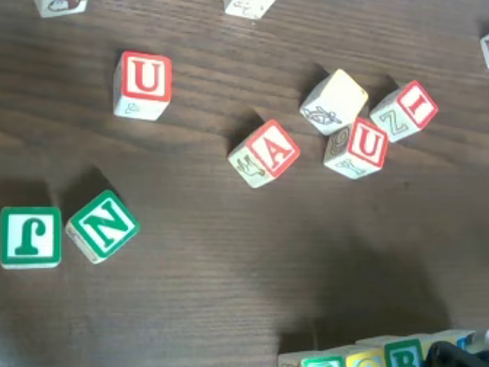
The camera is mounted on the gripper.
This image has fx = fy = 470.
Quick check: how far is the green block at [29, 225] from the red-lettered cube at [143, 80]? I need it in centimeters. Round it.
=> 11
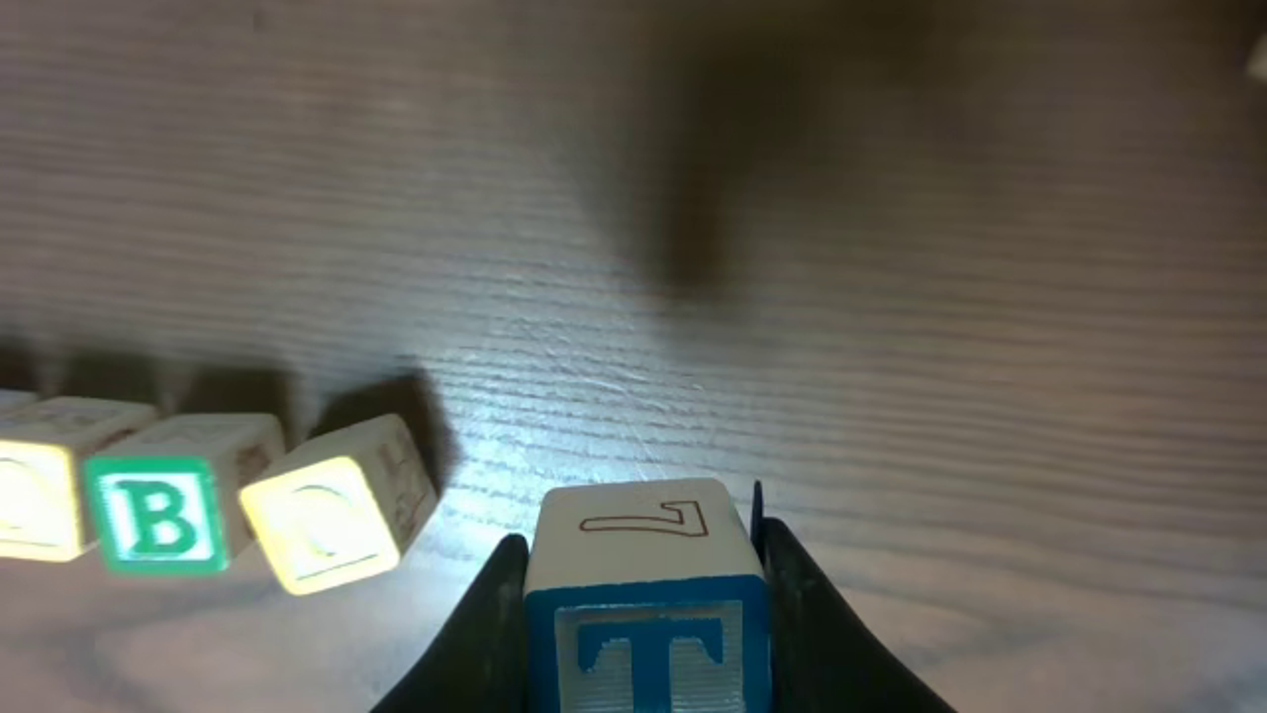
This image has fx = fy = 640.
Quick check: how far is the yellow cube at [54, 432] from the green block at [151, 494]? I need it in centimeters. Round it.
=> 3
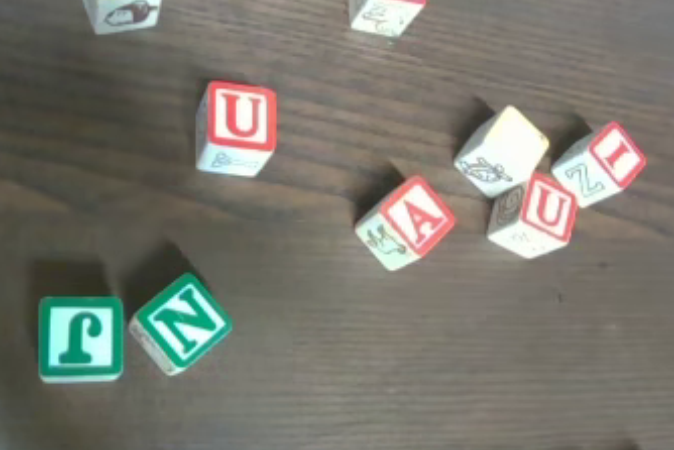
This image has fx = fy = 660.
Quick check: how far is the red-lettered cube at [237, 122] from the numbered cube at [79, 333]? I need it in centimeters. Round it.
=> 11
